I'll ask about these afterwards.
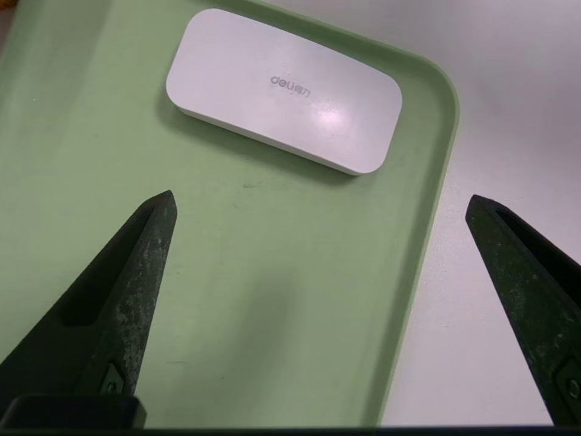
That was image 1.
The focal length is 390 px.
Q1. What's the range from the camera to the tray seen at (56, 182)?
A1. 23.0 cm.

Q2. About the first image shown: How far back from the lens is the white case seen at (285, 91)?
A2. 21.5 cm.

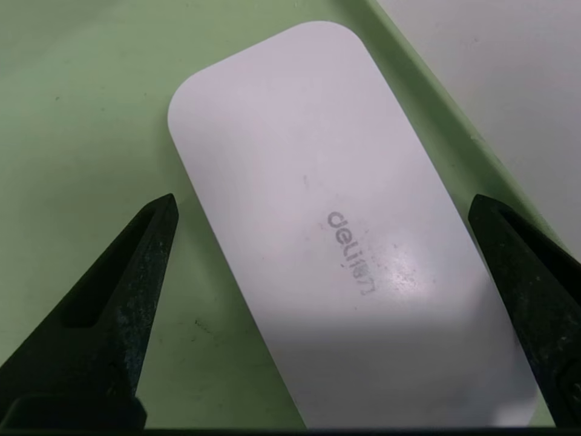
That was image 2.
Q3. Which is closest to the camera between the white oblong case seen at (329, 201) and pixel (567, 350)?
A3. Pixel (567, 350).

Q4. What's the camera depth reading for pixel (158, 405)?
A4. 13.0 cm.

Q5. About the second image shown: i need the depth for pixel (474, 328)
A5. 10.3 cm.

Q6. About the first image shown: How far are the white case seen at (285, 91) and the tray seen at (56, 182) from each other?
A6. 14.5 cm.

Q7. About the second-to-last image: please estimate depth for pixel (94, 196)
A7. 23.2 cm.

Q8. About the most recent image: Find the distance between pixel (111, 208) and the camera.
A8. 13.7 cm.

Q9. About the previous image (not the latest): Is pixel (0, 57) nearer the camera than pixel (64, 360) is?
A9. Nope.

